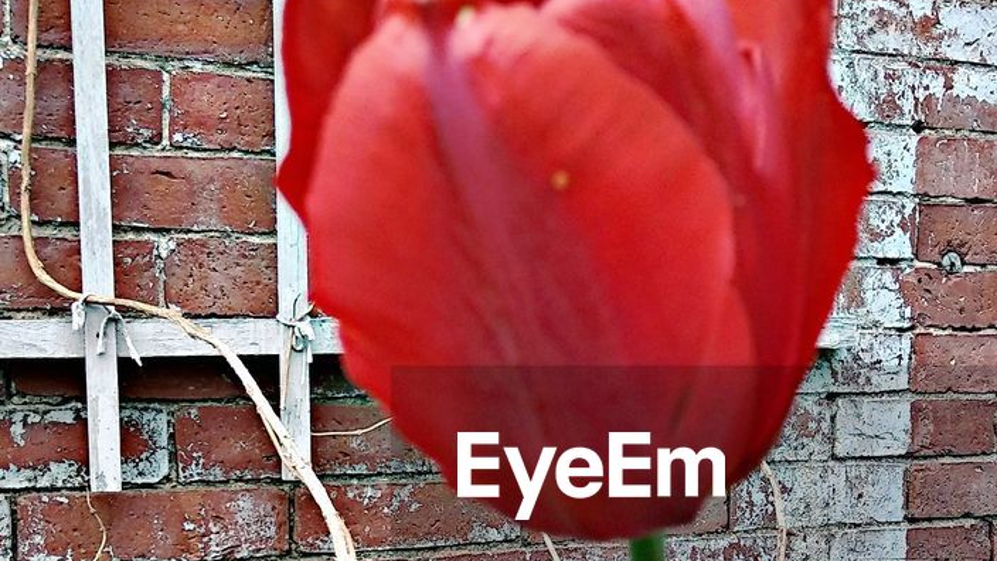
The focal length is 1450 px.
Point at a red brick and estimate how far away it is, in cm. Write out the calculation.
Location: (150, 524)
Opposite edges: (17, 529), (285, 522)
Apparent size = sqrt((285 - 17)^2 + (529 - 522)^2) = 268 px
Actual size ≈ 19.8 cm
Distance from the camera = focal length * actual size / apparent size = 1450 * 19.8 / 268 = 107.1 cm
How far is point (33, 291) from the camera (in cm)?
101.4
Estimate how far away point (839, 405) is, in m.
1.305
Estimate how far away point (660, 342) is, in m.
0.264
